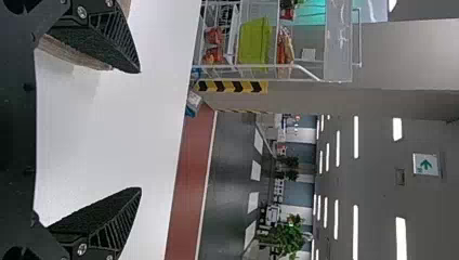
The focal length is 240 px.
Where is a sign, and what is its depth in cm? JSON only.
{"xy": [424, 160], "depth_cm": 260.5}
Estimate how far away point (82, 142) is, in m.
0.297
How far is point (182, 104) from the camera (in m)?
0.555
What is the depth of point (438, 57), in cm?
194.9
